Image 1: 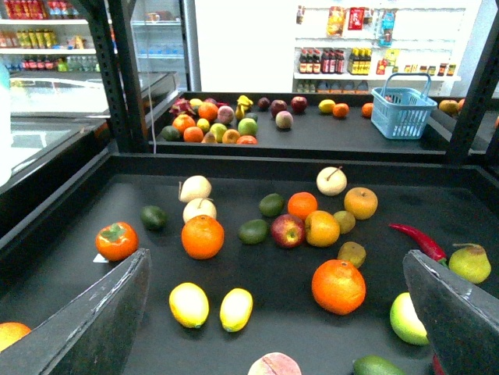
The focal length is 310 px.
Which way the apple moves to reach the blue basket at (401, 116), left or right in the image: right.
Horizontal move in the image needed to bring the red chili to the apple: left.
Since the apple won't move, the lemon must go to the right in the image to meet it.
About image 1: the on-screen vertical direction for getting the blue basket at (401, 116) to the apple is down
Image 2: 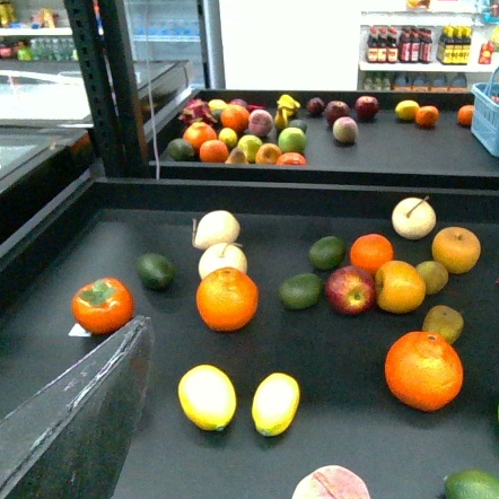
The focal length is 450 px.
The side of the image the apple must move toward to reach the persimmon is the left.
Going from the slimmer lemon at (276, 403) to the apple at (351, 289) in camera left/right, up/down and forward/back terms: 11.3 centimetres right, 11.9 centimetres up and 16.7 centimetres forward.
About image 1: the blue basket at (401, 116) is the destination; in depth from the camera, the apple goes farther
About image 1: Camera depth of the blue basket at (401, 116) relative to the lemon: farther.
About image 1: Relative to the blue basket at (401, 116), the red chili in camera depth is closer.
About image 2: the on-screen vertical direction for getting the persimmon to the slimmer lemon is down
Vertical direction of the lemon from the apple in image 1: down
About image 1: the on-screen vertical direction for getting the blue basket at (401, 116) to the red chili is down
